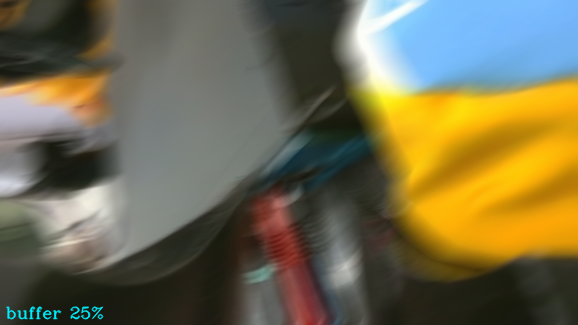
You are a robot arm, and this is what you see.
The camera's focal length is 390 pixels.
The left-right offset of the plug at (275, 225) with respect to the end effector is 1 centimetre left.
